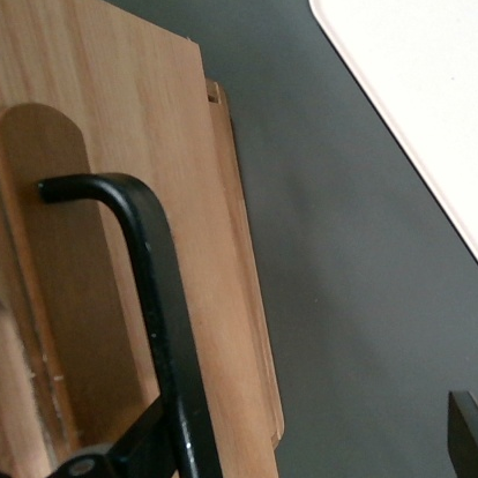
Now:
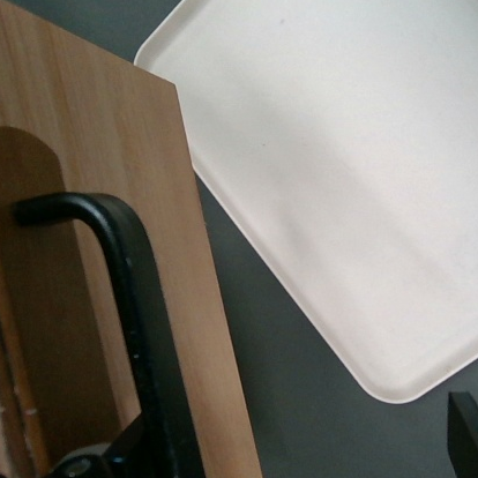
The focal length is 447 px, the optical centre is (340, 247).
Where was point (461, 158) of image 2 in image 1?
out of view
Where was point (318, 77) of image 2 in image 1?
out of view
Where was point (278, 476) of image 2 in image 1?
[422, 424]
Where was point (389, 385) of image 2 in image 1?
out of view
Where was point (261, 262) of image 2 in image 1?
[433, 208]
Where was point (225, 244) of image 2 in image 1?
[394, 186]
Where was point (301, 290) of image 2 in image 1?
[476, 240]
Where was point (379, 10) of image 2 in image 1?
out of view
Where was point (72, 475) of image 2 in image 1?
on the gripper
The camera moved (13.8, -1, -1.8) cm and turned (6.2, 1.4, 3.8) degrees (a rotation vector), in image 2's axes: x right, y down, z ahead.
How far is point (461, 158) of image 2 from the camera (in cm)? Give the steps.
Match in image 1: out of view, so can't triangulate
Depth ≈ 34.7 cm
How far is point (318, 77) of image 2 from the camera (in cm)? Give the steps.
Match in image 1: out of view, so can't triangulate
Depth ≈ 36.5 cm
